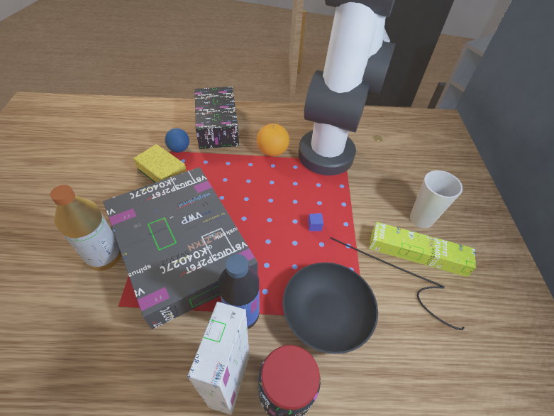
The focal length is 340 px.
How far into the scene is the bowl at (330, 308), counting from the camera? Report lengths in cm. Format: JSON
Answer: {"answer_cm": 60.2}
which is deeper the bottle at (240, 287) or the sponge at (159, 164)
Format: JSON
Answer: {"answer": "sponge"}
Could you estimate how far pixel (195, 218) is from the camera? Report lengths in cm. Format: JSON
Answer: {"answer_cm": 64.6}
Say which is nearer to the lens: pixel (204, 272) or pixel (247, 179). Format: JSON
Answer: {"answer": "pixel (204, 272)"}
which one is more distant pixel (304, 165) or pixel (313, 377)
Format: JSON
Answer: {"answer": "pixel (304, 165)"}
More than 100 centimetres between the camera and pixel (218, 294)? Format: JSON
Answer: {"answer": false}
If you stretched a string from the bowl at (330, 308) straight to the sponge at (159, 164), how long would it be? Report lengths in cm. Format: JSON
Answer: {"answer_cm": 47.2}
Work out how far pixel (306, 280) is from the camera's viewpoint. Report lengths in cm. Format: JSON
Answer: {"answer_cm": 61.8}
